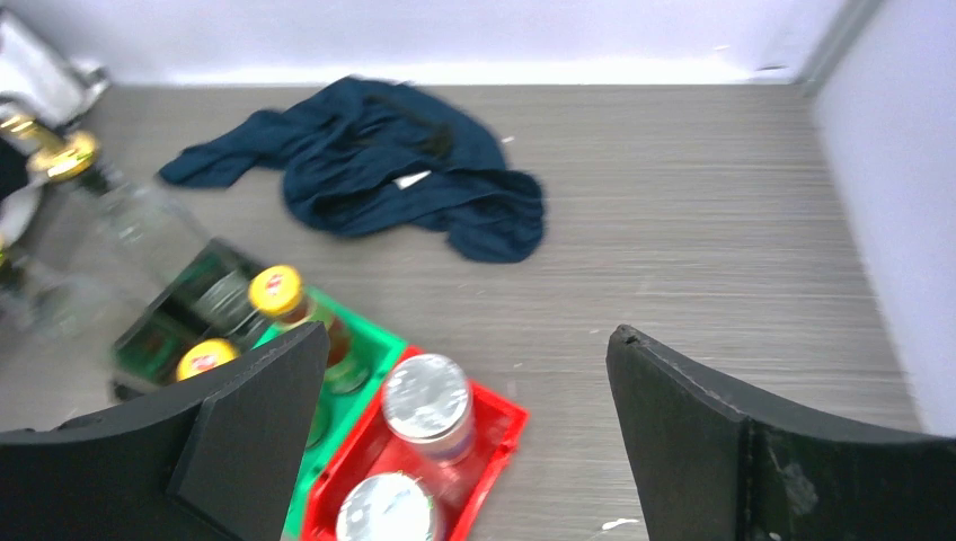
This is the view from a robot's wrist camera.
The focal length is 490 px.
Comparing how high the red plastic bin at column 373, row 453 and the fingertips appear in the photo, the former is lower.
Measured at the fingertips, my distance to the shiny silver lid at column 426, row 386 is 19.6 centimetres.
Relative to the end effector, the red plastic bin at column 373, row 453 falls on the left.
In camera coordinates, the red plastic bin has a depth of 44.2 centimetres.
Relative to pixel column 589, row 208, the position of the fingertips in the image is lower.
